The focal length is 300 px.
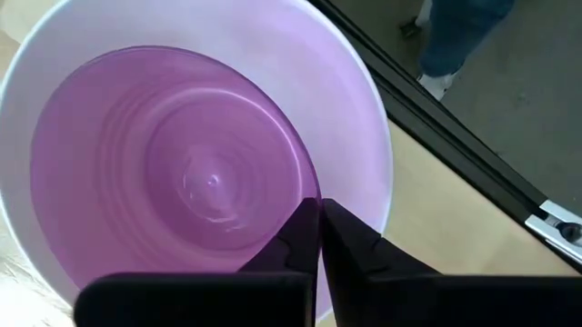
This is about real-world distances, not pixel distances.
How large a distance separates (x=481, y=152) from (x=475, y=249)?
59mm

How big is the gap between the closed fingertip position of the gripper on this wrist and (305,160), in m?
0.04

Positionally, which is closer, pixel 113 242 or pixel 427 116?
pixel 113 242

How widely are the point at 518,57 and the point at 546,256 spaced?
0.77 meters

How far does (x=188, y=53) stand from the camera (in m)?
0.13

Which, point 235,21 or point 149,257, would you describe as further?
point 149,257

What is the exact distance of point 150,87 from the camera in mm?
134

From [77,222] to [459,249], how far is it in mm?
207

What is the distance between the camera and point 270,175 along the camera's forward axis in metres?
0.15

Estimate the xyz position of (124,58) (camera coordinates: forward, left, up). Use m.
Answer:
(0.125, 0.073, 0.047)

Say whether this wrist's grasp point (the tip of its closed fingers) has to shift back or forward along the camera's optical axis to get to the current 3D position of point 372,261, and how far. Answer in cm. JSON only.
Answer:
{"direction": "back", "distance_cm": 4.7}

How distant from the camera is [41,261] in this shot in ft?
0.41

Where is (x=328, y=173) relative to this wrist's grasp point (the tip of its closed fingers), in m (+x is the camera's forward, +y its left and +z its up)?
(0.027, -0.006, 0.016)

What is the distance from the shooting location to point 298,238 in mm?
73

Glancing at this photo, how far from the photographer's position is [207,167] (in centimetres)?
14.6

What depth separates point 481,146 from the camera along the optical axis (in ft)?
0.56

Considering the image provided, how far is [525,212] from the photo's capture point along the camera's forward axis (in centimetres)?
17.3

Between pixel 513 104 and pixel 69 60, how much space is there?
91.4cm

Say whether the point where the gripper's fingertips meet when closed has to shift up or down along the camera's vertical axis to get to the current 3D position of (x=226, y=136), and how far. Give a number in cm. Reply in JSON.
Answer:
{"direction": "up", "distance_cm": 3.4}

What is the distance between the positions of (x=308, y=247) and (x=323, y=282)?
0.06 meters

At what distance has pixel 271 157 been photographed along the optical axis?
145 mm

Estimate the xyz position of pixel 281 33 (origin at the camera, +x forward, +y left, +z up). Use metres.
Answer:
(0.114, 0.005, 0.052)

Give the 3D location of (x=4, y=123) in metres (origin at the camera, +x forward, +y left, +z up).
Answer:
(0.117, 0.116, 0.018)

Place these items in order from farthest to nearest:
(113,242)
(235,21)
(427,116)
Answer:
(427,116) → (113,242) → (235,21)

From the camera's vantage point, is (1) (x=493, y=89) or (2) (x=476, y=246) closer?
(2) (x=476, y=246)

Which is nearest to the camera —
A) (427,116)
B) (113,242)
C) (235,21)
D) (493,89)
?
(235,21)

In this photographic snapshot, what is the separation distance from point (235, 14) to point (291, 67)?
0.03m
